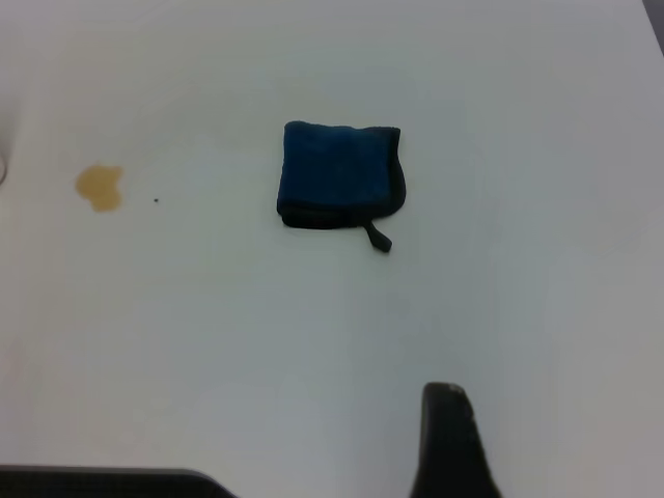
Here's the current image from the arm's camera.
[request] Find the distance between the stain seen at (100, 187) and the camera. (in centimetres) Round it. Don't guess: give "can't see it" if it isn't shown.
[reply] approx. 60 cm
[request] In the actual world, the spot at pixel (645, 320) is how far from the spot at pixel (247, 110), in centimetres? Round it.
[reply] approx. 42 cm
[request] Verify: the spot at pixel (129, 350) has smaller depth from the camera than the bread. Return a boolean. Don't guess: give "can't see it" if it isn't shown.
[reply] can't see it
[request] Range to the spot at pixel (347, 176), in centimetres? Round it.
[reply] approx. 58 cm
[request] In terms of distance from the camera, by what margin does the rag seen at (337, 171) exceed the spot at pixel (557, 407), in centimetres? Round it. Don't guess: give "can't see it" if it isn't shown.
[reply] approx. 11 cm
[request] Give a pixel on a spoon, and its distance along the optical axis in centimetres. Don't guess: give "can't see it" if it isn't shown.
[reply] can't see it
